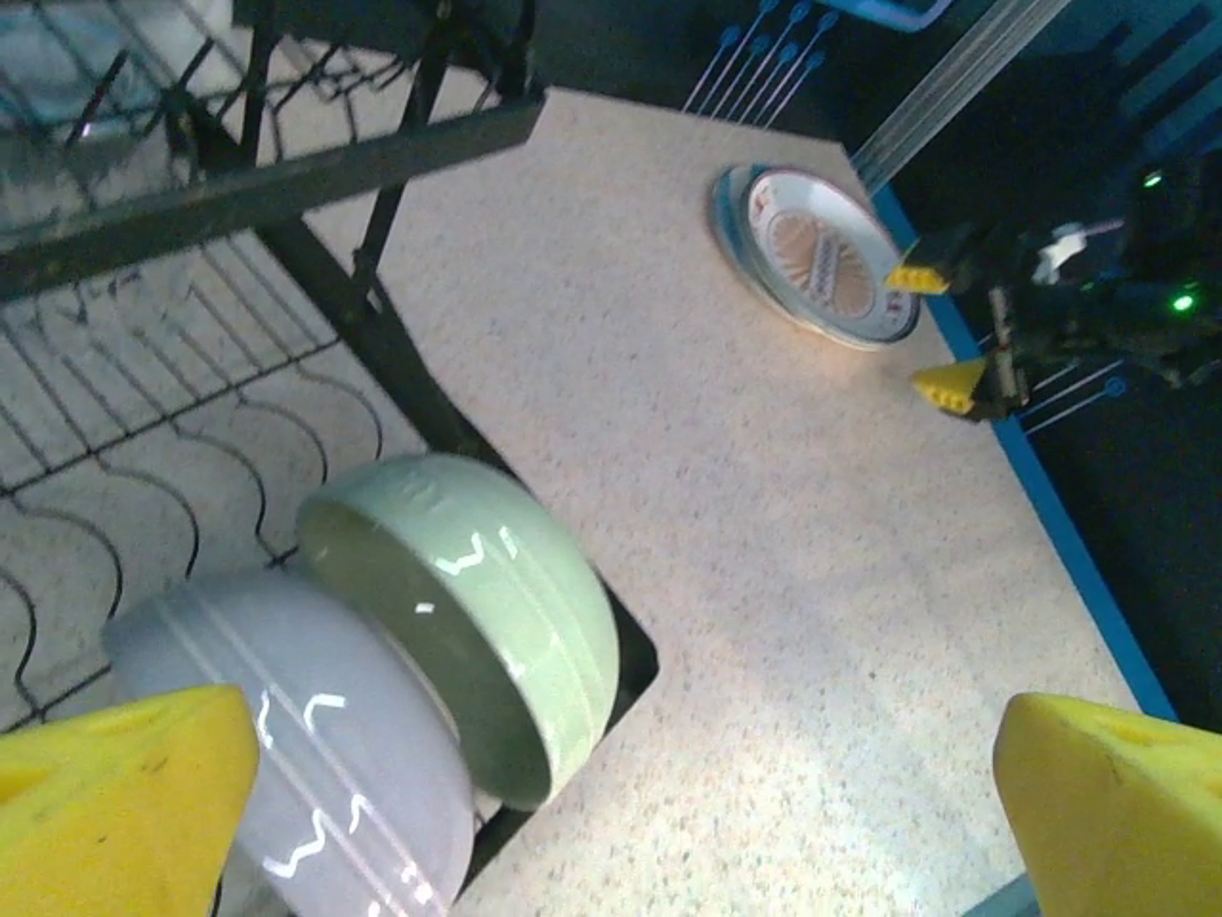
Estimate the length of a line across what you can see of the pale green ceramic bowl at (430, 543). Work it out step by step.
True span ≈ 13.1 cm
Edges: (373, 466), (592, 747)
Apparent span = √((592 − 373)² + (747 − 466)²) = 356 px
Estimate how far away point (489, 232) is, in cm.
54.7
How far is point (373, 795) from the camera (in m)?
0.208
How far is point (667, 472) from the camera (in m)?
0.521
